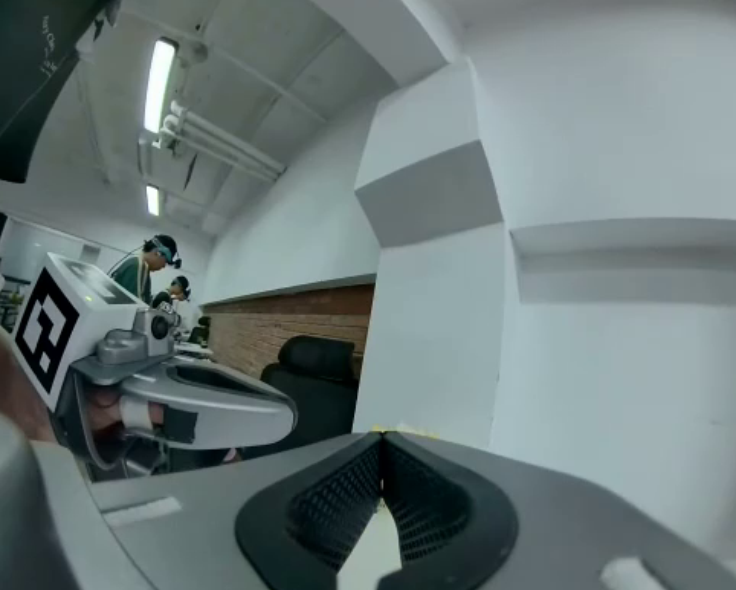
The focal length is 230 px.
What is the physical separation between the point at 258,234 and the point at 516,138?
83.16 inches

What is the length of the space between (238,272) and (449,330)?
2322 mm

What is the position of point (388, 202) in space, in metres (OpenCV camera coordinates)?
(0.057, -0.265, 0.642)

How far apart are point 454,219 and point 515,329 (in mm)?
316

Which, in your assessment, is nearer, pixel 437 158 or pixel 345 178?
pixel 437 158

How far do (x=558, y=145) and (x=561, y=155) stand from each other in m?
0.04

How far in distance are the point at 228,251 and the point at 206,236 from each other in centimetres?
206.1

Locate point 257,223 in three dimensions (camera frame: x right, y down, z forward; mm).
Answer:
(-1128, -737, 2230)

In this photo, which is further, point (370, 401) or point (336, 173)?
point (336, 173)

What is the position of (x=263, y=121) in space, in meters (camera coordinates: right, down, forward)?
(-1.041, -1.735, 1.944)

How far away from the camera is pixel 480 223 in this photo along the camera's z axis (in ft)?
1.72

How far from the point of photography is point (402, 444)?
0.290ft

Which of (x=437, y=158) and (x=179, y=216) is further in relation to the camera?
(x=179, y=216)

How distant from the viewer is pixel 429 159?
510mm

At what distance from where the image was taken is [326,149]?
1.59m

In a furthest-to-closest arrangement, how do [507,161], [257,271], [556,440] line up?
1. [257,271]
2. [507,161]
3. [556,440]

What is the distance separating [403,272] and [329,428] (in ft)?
1.93

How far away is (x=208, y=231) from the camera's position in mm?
4256

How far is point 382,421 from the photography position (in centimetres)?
56.7

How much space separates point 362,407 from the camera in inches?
24.72

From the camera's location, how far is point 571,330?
17.69 inches

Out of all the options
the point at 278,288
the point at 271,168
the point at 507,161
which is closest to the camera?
the point at 507,161

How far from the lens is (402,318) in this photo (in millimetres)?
620
